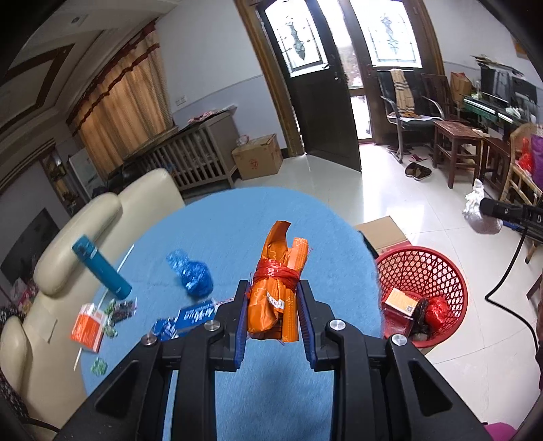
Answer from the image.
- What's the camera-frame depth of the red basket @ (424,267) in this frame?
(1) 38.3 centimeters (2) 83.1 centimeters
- (1)
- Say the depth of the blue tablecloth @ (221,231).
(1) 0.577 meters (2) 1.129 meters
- (1)
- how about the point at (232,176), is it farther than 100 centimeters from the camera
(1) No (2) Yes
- (2)
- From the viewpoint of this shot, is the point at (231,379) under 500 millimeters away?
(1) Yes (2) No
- (1)
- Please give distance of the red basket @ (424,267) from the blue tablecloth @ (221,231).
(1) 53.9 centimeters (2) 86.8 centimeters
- (1)
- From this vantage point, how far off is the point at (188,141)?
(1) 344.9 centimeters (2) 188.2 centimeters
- (2)
